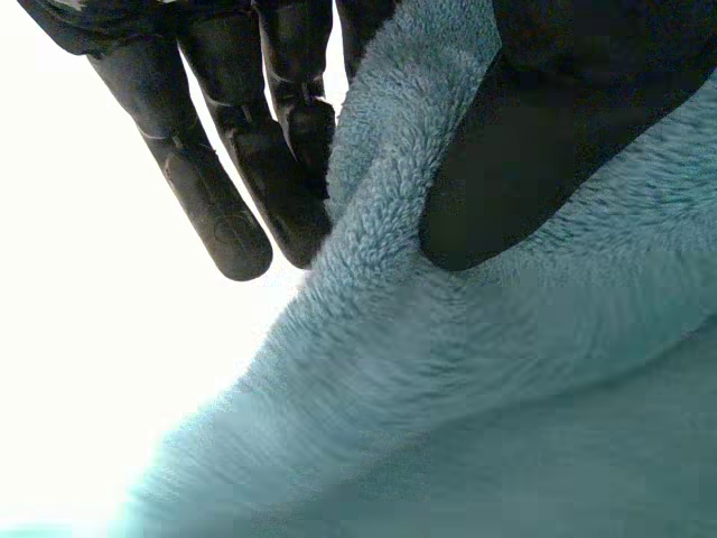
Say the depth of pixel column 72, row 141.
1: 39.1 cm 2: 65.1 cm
2

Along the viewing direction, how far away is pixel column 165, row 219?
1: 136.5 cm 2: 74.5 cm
2

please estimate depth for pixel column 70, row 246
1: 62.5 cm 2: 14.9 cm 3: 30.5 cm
1

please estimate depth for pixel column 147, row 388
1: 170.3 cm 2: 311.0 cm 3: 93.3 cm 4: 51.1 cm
4

